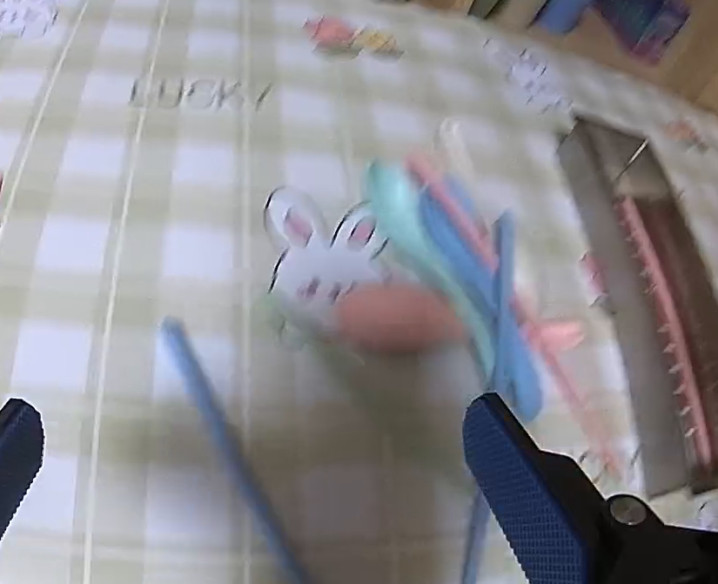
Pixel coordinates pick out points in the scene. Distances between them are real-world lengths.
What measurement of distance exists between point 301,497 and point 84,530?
3.66 inches

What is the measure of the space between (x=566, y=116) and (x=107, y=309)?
1.360 feet

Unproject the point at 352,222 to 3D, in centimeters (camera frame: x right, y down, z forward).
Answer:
(-0.3, -3.9, 30.4)

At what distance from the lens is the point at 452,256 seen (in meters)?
0.299

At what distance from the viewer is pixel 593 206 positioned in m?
0.360

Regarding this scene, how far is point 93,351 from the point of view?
22.0 centimetres

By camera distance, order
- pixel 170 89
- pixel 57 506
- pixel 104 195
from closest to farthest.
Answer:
pixel 57 506 → pixel 104 195 → pixel 170 89

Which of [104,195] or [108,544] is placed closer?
[108,544]

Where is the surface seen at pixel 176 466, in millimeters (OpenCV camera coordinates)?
(-74, 75, 210)

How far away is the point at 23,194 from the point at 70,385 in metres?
0.115

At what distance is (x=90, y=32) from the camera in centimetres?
32.1

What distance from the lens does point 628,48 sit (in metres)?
0.665

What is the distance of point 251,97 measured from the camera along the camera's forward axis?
33.1 cm

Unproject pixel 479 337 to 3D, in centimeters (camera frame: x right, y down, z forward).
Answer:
(6.3, 2.4, 27.4)

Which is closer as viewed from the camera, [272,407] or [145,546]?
[145,546]

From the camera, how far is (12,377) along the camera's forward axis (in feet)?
0.657

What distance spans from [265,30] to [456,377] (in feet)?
0.957

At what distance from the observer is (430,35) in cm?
44.5

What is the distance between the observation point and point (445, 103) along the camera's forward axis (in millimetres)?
394

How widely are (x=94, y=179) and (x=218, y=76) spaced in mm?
122

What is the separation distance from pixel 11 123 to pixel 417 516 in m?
0.315

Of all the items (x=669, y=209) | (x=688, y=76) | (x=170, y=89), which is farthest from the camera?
(x=688, y=76)
